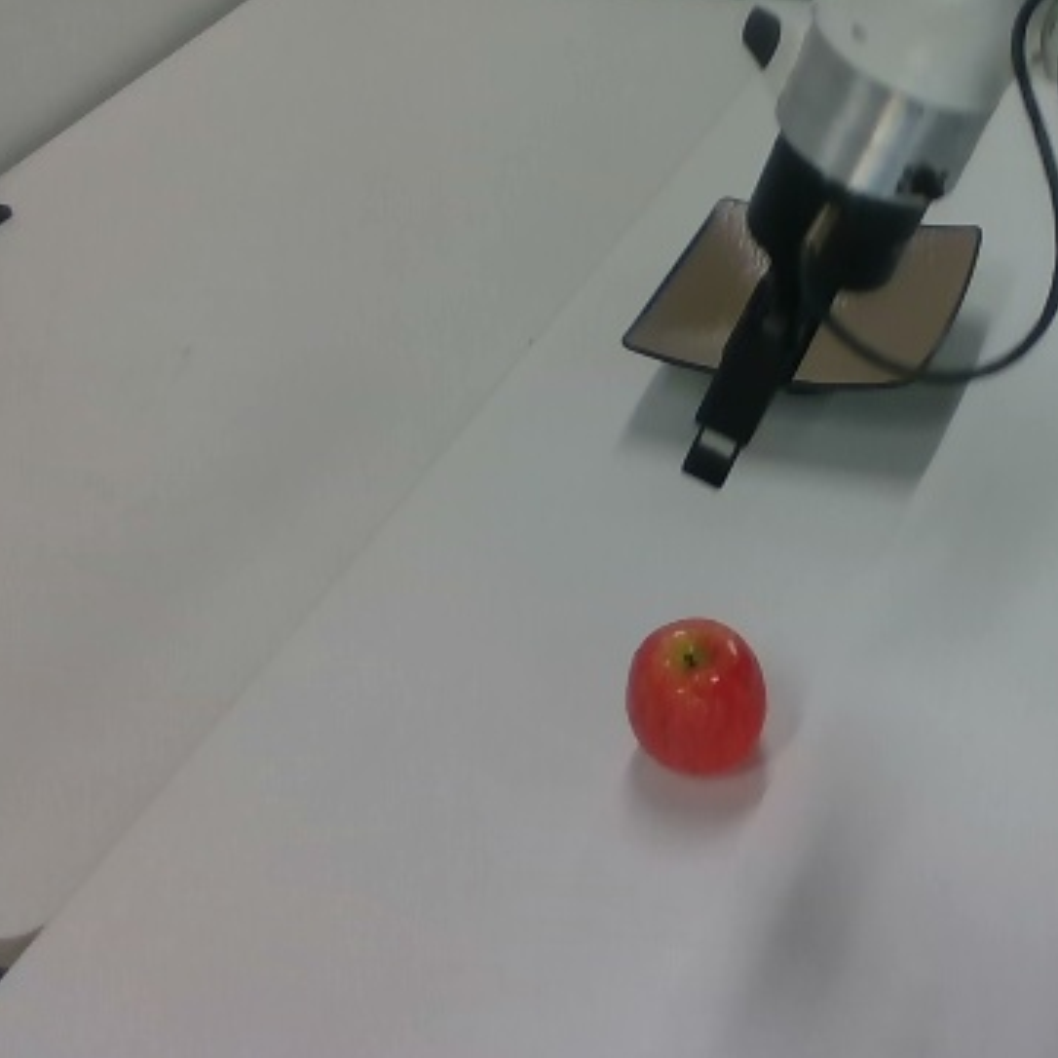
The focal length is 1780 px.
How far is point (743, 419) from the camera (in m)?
0.785
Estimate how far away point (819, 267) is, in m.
0.778
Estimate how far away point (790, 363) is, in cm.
80.9
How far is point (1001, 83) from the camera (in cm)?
73.9
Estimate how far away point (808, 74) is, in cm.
74.2
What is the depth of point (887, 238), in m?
0.775
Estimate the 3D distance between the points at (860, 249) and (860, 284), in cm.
2.1
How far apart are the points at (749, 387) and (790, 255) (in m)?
0.060
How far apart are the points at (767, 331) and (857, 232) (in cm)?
5.8
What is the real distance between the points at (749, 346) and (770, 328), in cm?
1.2
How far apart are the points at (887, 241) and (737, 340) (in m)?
0.078
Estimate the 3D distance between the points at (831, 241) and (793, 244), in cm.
1.7
